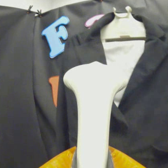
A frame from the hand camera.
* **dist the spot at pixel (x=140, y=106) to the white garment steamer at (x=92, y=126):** 204 mm
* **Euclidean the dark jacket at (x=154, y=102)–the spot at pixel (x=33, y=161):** 1012 mm
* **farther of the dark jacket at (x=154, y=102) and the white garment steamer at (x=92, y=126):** The dark jacket
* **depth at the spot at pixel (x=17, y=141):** 741 mm
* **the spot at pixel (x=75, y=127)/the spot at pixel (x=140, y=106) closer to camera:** The spot at pixel (x=140, y=106)
